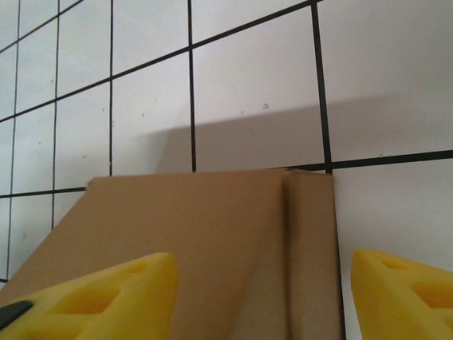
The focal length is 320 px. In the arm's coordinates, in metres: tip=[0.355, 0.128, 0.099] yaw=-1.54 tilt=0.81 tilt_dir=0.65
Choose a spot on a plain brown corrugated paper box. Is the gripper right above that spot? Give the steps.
Plain brown corrugated paper box: pixel (284, 280)
Going straight down, the gripper lands at: (347, 238)
Gap right in the picture: about -0.009 m
Gap up in the picture: about -0.011 m
Picture right, in the arm's axes = (cos(yaw), sin(yaw)) = (cos(-1.54), sin(-1.54)) = (0.031, -1.000)
Picture up, in the arm's axes = (-sin(yaw), cos(yaw)) = (1.000, 0.031)
Move = gap right * picture right + gap up * picture up = -0.009 * (0.031, -1.000) + (-0.011) * (1.000, 0.031) = (-0.011, 0.009) m
Goal = tip + move = (0.355, 0.128) + (-0.011, 0.009) = (0.344, 0.137) m
Length of the move = sqrt((-0.011)^2 + 0.009^2) = 0.014 m
Lined up (within 0.02 m)? 0.014 < 0.02, so yes
